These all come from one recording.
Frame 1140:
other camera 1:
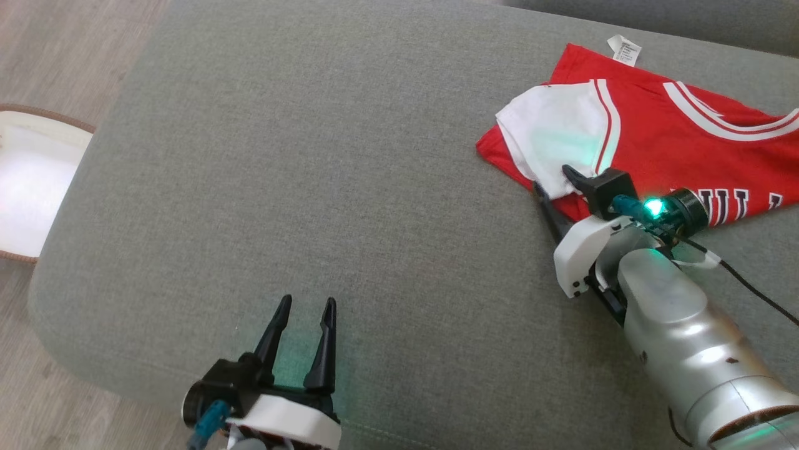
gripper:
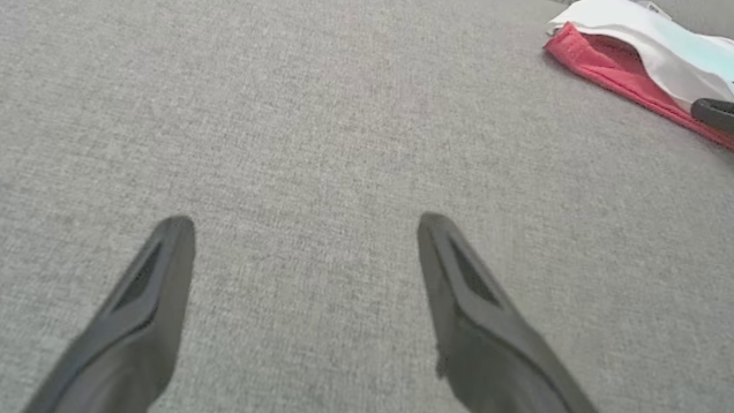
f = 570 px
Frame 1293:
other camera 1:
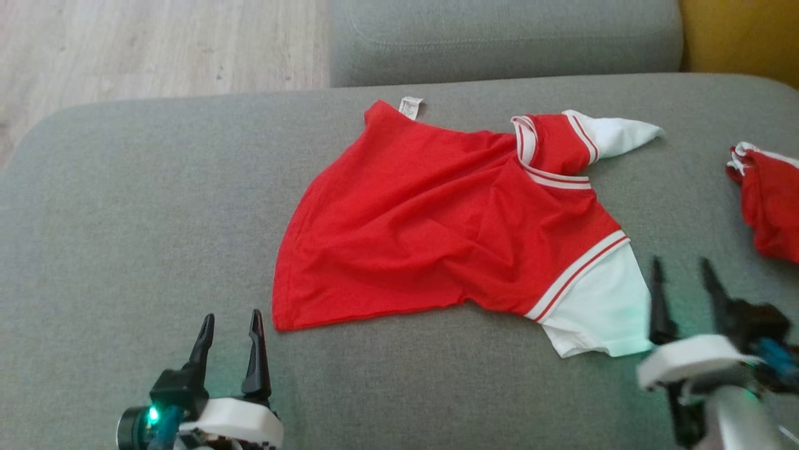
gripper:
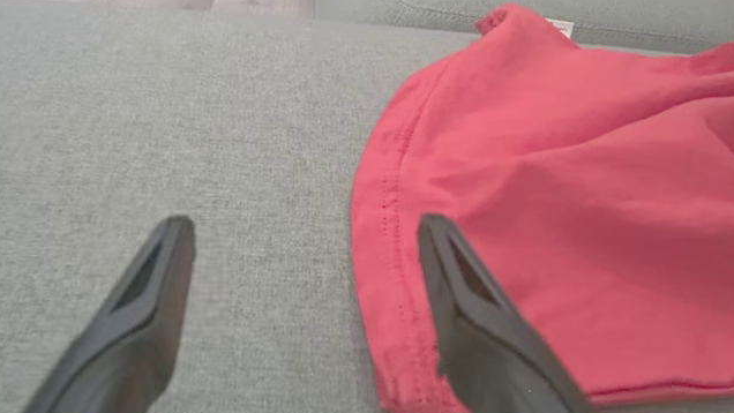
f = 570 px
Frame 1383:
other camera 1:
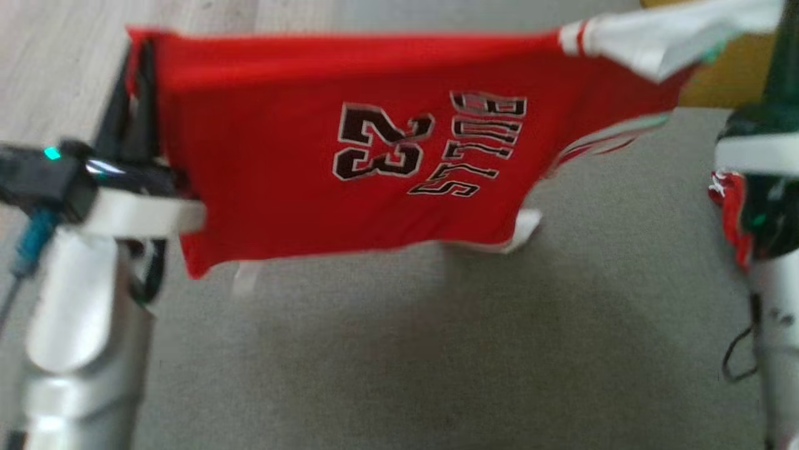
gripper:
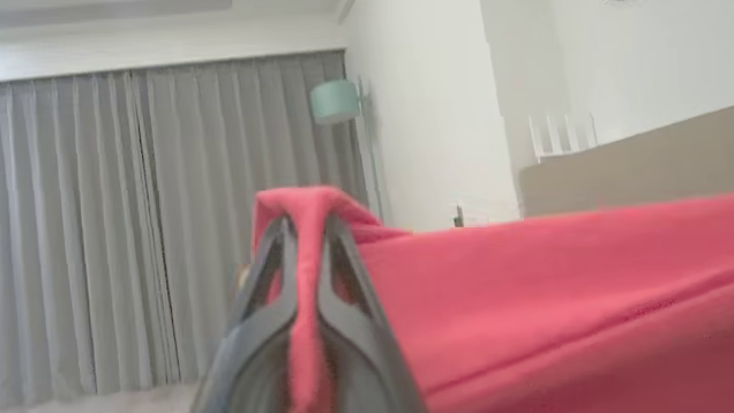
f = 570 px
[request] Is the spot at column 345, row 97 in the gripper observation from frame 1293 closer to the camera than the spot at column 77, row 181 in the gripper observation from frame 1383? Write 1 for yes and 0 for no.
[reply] 1
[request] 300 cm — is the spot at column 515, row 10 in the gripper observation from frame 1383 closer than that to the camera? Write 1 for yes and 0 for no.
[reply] 1
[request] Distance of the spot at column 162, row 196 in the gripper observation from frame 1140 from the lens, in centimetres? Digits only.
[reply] 16.6
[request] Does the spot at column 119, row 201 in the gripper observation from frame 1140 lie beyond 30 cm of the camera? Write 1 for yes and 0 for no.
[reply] 0
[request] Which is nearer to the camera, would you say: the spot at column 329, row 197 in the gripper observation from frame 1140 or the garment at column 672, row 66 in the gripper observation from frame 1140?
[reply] spot at column 329, row 197 in the gripper observation from frame 1140
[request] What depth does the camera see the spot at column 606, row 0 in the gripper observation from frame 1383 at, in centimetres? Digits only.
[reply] 183.1
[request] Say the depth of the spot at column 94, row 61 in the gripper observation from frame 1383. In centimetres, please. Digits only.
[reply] 338.2
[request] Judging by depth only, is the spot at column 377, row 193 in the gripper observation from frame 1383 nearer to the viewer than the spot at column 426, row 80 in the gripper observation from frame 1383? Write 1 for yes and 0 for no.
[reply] 0
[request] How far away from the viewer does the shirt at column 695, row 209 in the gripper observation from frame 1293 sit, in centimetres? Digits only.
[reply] 20.3
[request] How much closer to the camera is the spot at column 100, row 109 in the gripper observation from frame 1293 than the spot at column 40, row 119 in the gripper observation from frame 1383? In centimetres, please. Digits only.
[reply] 307.2
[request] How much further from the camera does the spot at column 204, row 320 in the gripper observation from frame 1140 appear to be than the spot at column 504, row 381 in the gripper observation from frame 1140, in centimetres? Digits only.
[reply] 7.0
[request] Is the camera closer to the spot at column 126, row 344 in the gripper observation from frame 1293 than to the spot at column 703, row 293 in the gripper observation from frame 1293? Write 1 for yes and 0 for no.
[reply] 1
